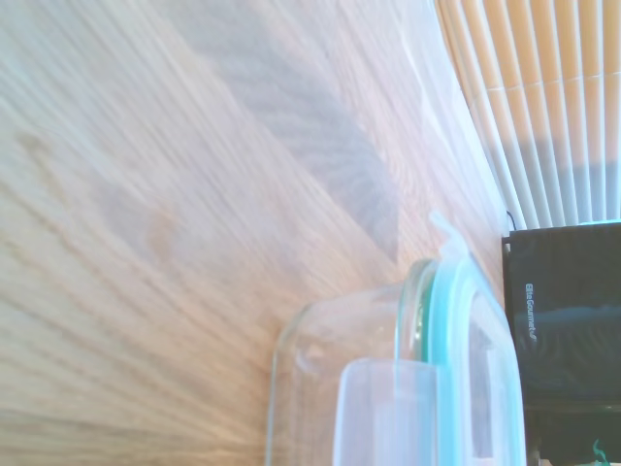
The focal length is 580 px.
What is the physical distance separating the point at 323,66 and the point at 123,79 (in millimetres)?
131

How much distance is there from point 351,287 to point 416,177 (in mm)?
152

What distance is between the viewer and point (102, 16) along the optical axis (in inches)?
5.25

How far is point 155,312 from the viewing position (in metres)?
0.139

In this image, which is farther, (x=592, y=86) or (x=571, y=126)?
(x=571, y=126)

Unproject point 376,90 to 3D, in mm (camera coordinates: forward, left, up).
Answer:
(322, -32, 80)

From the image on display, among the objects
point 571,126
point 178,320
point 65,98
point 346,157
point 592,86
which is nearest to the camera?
point 65,98

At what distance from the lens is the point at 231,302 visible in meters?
0.169

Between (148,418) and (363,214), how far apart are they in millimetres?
169

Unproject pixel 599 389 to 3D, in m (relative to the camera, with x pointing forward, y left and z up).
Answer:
(0.638, -0.305, -0.167)

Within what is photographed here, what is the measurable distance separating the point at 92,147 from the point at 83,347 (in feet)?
0.139

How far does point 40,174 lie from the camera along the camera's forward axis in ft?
0.373

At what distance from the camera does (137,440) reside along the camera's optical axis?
129 millimetres

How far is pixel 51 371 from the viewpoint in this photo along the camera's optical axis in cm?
11.1

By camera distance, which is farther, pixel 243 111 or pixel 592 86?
pixel 592 86

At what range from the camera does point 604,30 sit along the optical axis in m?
0.608

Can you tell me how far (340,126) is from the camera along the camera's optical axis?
26.5 centimetres
